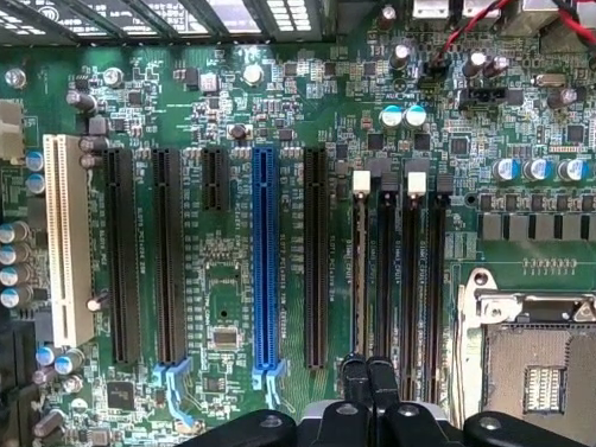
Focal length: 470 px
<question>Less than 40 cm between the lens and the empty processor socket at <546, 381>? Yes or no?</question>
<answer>Yes.</answer>
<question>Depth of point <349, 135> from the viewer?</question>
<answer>~19.1 cm.</answer>
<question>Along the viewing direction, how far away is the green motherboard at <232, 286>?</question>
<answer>~20.0 cm.</answer>
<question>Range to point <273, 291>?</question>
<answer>~19.1 cm.</answer>
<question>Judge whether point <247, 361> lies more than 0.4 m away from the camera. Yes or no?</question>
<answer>No.</answer>
